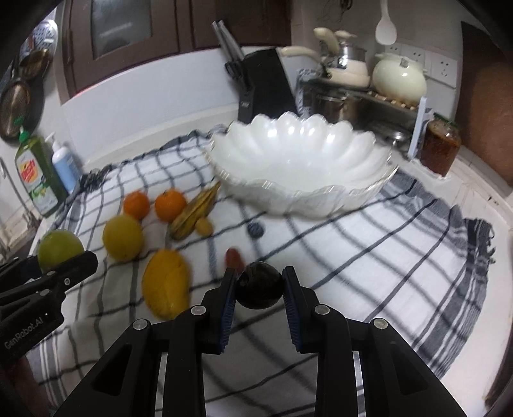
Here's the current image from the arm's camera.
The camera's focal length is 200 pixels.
**If the arm picks up the dark round fruit seen at (x=259, y=288) and sets it down on the yellow round fruit seen at (x=123, y=239), is its sideways motion in the image rightward?
a. yes b. no**
b

**Suppose I flip the picture like a mirror. Where does the dark round fruit seen at (x=259, y=288) land relative to the yellow round fruit seen at (x=123, y=239): left or right?
a. right b. left**
b

